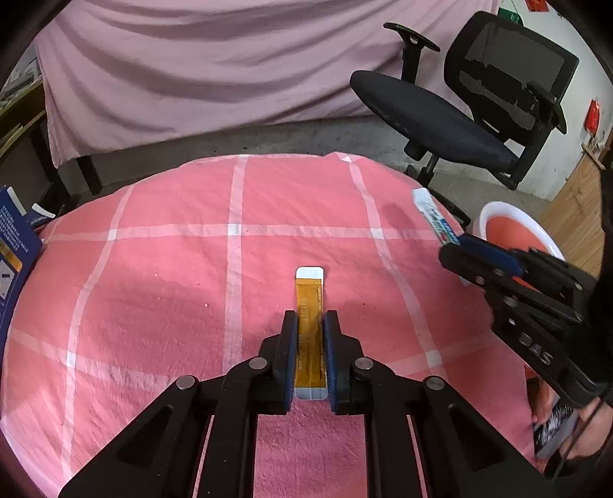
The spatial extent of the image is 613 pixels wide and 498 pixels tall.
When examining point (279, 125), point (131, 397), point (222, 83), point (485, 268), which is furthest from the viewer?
point (279, 125)

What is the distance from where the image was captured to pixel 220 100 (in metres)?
0.643

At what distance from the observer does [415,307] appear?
0.130 m

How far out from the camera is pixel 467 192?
113.8 centimetres

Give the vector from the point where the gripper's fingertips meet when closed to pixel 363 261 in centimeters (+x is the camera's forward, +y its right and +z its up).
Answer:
(2.0, 3.7, 3.3)

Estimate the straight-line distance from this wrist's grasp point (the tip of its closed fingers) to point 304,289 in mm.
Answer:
18

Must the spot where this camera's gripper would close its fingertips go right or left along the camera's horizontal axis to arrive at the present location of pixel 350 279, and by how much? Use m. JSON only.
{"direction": "right", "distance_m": 0.026}

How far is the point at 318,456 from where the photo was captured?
7.6cm

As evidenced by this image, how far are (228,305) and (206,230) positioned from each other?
5.8 centimetres

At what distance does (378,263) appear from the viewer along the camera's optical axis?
15.0 cm

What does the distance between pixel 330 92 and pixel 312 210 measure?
2.542 ft

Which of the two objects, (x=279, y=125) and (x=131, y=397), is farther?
(x=279, y=125)

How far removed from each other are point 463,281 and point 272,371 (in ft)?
0.493

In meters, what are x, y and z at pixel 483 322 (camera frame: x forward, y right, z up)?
(0.124, 0.121, -0.044)

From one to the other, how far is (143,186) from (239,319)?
15.1 cm

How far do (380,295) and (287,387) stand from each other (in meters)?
0.085

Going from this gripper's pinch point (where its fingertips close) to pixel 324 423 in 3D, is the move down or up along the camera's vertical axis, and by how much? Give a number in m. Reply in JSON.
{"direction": "down", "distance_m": 0.039}

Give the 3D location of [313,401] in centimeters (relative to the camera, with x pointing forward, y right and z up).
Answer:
(9.4, 0.3, -6.6)

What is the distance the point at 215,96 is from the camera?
2.058 feet

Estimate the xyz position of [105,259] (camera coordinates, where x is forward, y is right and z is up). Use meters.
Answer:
(0.121, -0.144, -0.001)

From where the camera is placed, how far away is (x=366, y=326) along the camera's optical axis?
0.398 ft

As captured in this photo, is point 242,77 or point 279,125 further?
point 279,125

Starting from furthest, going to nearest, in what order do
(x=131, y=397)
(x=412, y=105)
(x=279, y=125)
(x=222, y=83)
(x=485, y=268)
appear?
(x=279, y=125) → (x=222, y=83) → (x=412, y=105) → (x=485, y=268) → (x=131, y=397)

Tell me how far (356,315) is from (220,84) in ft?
2.760

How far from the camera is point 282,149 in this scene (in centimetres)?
96.3

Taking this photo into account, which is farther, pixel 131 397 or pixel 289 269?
pixel 289 269

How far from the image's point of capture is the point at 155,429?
4.2 cm
